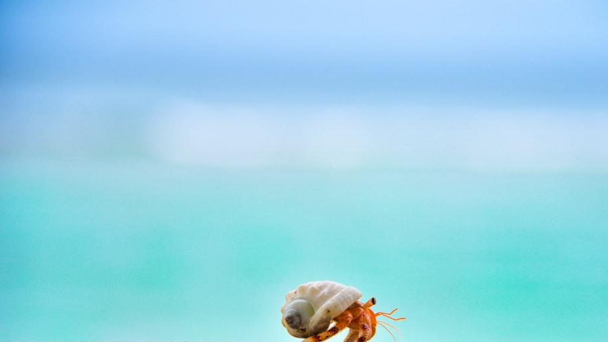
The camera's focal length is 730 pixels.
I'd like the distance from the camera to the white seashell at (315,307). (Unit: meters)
~0.205 meters

